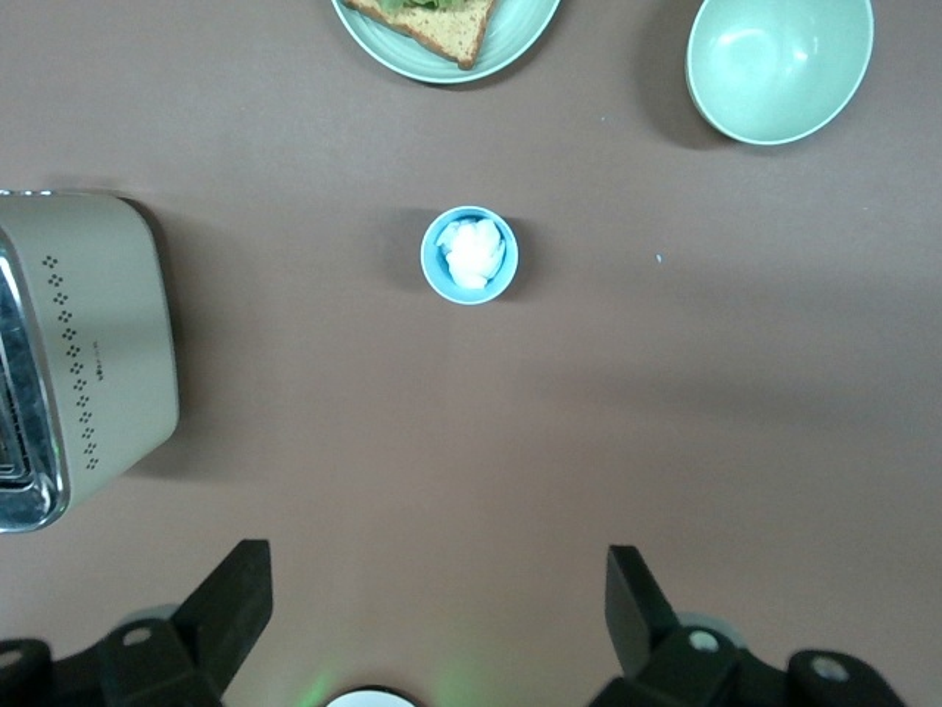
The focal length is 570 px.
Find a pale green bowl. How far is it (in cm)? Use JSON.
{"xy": [779, 67], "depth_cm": 46.5}
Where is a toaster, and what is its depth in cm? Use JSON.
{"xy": [81, 354], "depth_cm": 43.2}
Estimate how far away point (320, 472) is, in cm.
60.5
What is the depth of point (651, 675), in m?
0.093
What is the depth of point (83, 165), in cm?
52.8
